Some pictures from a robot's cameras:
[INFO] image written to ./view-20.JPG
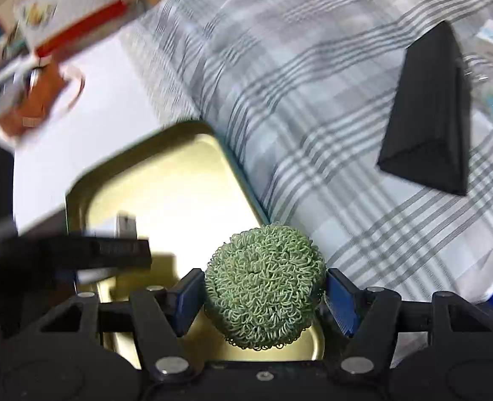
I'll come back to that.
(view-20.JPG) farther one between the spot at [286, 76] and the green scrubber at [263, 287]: The spot at [286, 76]
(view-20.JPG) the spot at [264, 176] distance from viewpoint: 286 millimeters
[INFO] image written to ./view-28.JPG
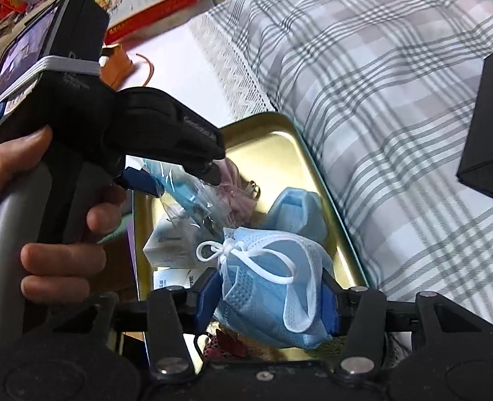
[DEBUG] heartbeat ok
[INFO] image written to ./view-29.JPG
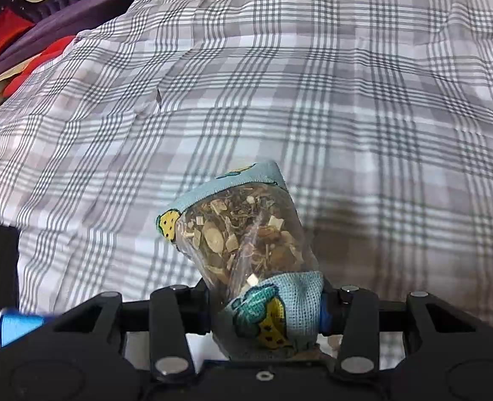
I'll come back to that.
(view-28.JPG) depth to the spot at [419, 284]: 191 millimeters
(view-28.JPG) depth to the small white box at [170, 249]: 279 millimeters
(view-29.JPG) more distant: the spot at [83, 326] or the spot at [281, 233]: The spot at [281, 233]
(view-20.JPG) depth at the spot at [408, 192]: 214 millimeters
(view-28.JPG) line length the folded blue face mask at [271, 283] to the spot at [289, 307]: 12 millimeters
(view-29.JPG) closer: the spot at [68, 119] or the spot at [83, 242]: The spot at [83, 242]
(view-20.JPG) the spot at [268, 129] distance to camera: 289 millimeters
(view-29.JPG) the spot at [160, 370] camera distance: 55 millimeters
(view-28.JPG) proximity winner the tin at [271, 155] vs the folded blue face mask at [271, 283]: The folded blue face mask
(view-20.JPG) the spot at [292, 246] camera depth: 128 millimeters
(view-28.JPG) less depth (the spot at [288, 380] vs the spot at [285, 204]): The spot at [288, 380]
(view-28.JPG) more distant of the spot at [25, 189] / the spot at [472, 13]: The spot at [472, 13]
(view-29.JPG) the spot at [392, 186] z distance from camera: 267 millimeters
